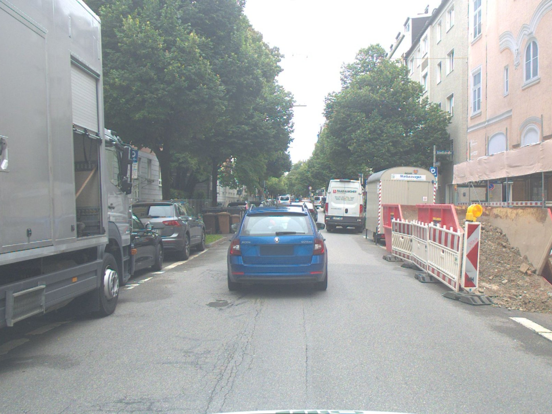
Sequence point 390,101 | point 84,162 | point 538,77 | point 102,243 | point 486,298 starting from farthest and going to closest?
point 390,101 → point 538,77 → point 486,298 → point 84,162 → point 102,243

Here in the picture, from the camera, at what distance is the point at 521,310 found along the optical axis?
8451 mm

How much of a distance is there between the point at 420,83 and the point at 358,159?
332 inches

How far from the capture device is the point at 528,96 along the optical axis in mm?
20458

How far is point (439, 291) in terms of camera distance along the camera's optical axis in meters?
9.93

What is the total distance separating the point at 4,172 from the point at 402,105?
106 ft

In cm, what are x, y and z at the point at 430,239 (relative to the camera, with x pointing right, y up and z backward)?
(325, -65, -1162)

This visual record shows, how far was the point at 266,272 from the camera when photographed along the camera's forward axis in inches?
343

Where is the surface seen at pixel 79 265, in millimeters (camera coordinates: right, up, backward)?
(-2349, -666, -6718)

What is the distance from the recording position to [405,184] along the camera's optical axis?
20963mm

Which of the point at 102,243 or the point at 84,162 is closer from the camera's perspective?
the point at 102,243

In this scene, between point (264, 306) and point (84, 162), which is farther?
point (264, 306)

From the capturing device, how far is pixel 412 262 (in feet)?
44.9

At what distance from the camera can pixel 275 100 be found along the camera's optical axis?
31.8m

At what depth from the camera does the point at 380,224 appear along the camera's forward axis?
2105 cm

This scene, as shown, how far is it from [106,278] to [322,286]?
11.9 feet

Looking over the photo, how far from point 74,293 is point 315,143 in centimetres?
6800

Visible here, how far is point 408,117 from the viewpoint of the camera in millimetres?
38599

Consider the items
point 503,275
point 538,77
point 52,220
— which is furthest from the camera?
point 538,77

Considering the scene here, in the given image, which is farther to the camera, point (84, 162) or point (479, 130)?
point (479, 130)

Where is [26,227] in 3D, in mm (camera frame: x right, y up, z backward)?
(-2207, -174, -4983)

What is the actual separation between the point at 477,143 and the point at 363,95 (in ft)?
31.6

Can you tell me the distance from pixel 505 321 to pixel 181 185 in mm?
46003
